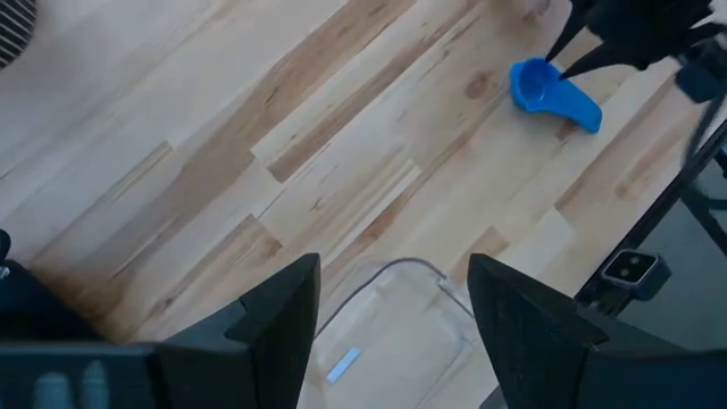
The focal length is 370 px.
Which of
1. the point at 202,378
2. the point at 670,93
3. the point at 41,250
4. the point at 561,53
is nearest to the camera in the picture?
the point at 202,378

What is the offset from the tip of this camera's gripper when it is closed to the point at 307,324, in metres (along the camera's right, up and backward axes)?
(-0.024, -0.010, 0.019)

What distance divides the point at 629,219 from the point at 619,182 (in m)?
0.047

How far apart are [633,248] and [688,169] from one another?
129mm

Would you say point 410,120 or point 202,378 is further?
point 410,120

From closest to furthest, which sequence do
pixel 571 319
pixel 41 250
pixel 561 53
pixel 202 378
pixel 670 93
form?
pixel 202 378 < pixel 571 319 < pixel 41 250 < pixel 561 53 < pixel 670 93

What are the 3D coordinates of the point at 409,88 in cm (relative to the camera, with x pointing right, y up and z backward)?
(4.5, 12.4, -38.1)

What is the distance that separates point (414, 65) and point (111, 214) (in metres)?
0.322

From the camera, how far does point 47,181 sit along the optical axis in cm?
31.5

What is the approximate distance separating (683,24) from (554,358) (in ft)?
0.935

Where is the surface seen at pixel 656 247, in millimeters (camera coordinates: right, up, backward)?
(353, -48, -443)

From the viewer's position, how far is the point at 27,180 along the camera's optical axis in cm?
31.2

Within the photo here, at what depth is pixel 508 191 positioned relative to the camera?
40.4 cm

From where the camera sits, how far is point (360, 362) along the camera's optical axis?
14.60 inches

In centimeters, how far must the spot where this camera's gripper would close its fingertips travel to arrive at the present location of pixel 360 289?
26.9

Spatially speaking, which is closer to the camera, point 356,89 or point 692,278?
point 356,89

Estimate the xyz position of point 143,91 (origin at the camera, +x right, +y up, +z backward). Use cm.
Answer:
(-20.1, 10.5, -33.0)

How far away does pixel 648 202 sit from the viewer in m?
0.442

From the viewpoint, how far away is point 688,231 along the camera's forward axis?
45.3cm

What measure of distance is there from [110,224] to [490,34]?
42.3 centimetres

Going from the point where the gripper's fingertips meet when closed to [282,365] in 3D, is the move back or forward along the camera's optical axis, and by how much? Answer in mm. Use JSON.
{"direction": "back", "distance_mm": 36}

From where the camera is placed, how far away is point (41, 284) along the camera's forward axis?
298mm

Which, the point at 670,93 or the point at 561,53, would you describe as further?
the point at 670,93

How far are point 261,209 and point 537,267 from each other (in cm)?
30.6

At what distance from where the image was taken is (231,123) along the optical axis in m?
0.345

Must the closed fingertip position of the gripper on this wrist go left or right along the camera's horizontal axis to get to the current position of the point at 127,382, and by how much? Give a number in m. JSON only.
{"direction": "left", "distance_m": 0.034}

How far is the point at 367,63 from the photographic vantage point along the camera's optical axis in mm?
372
